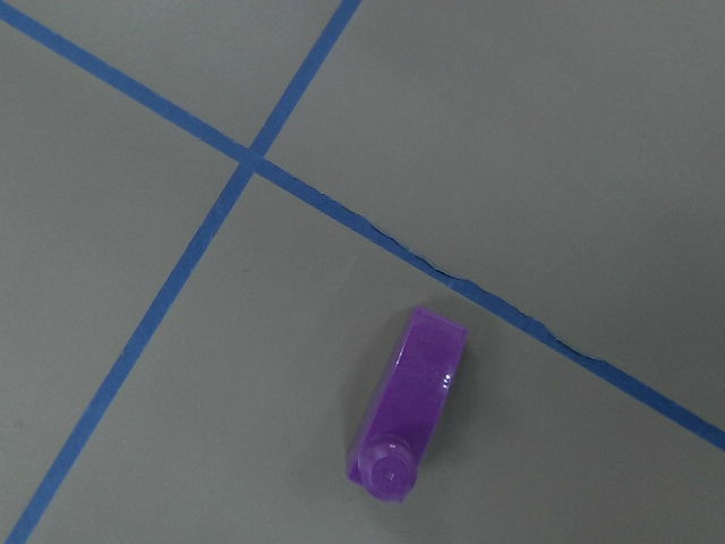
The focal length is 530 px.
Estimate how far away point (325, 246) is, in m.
0.30
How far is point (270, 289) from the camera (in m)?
0.30
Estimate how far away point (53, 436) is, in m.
0.29
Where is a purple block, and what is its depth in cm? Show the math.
Location: (406, 405)
Edge pixels: (370, 493), (445, 318)
Size in the image = √((445 − 370)² + (493 − 318)²) = 190 px
Actual size ≈ 9.6 cm
Distance from the camera = focal length × actual size ÷ size in the image = 530 × 9.6 ÷ 190 = 26.8 cm
